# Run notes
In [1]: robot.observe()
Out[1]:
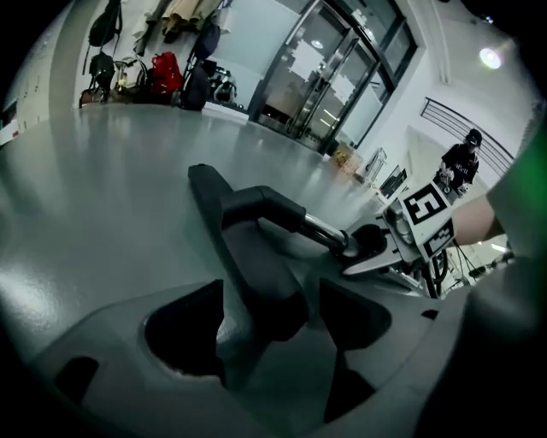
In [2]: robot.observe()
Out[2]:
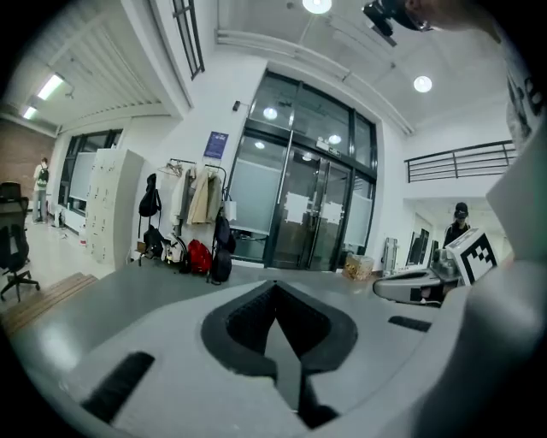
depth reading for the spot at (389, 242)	2.87 m.
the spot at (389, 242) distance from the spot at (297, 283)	2.93 m.
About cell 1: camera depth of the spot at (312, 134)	2.24 m.
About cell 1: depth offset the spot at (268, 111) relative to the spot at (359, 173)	-1.43 m.
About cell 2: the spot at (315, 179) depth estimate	2.64 m.
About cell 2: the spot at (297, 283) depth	2.09 m.
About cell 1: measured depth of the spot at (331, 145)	2.61 m.
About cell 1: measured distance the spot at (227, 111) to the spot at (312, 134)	1.61 m.
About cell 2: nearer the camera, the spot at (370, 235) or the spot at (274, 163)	The spot at (274, 163).
